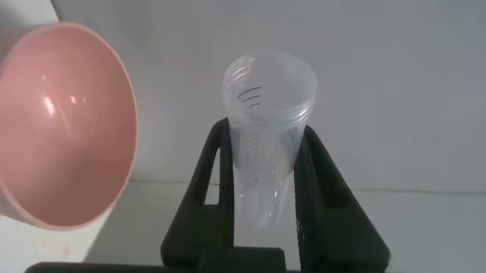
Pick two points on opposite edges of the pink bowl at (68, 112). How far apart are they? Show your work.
Actual span ≈ 13.6 cm
Edges: (68, 23), (68, 228)
Span in the image = 228 − 23 = 205 px
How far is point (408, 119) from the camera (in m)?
0.289
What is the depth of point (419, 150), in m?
0.316
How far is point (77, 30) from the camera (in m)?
0.169
